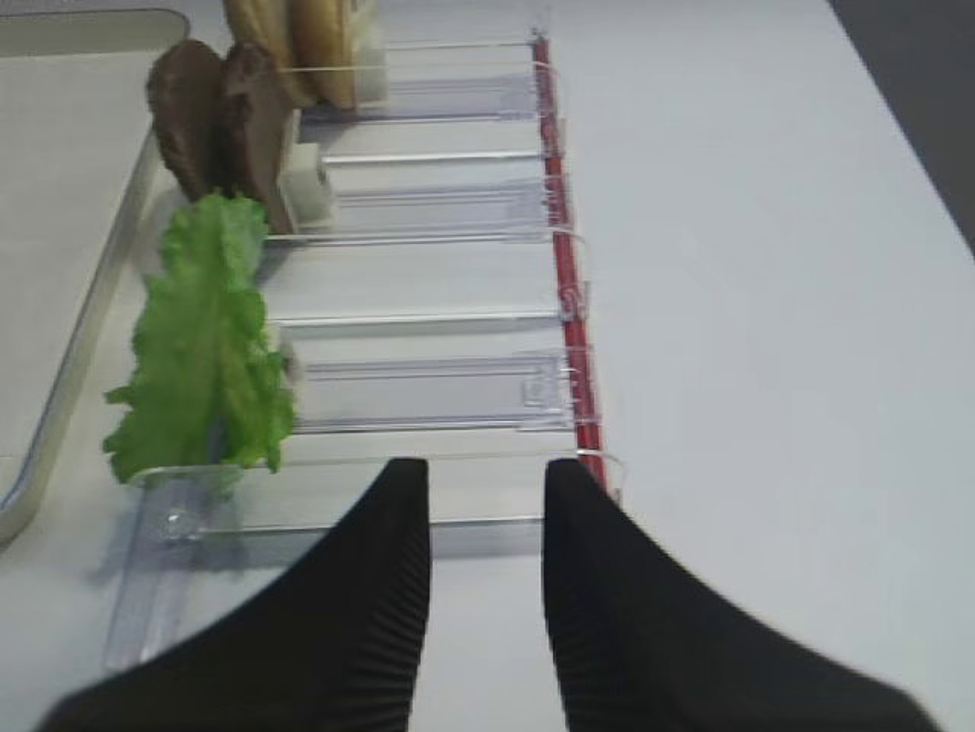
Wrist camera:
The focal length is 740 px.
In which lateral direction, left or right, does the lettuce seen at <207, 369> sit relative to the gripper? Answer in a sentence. In the photo, the lettuce seen at <207, 369> is found to the left of the gripper.
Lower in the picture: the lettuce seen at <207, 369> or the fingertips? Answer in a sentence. In the picture, the fingertips appear lower than the lettuce seen at <207, 369>.
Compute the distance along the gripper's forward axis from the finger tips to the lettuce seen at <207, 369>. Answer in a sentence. Moving straight along its axis, the tool tip reaches the level of the lettuce seen at <207, 369> after 0.142 m.
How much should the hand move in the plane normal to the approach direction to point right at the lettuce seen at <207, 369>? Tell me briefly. Go 0.101 m left and 0.040 m down.
